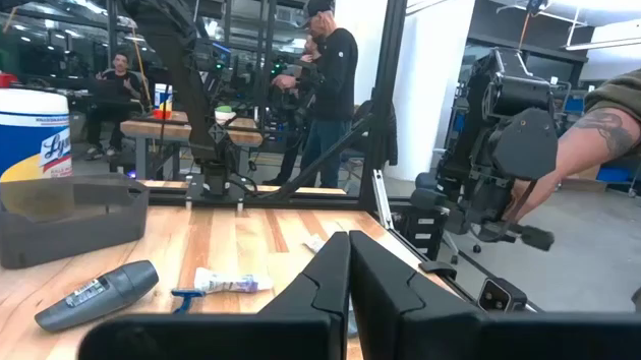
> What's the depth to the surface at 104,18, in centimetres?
Around 381.6 cm.
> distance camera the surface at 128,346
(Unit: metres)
Around 0.035 m.
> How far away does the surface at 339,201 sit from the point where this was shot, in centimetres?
Around 81.0 cm.
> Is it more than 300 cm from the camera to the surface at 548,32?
Yes.
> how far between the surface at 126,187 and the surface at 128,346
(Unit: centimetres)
Around 65.1 cm.
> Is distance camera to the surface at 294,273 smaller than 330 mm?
No.
